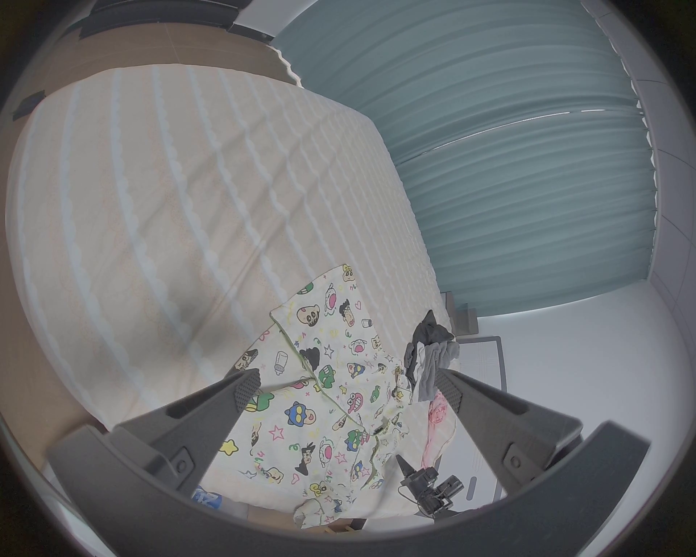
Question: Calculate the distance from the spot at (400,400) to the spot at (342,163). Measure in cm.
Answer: 79.9 cm

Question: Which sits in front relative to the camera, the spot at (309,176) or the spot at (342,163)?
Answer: the spot at (309,176)

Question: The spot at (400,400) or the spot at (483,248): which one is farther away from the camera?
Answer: the spot at (483,248)

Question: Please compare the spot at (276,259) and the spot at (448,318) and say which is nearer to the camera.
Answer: the spot at (276,259)

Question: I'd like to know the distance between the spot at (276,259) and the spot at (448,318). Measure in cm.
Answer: 153.2 cm

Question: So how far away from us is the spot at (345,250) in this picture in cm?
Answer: 45.9 cm

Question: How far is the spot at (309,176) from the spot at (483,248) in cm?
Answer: 153.4 cm

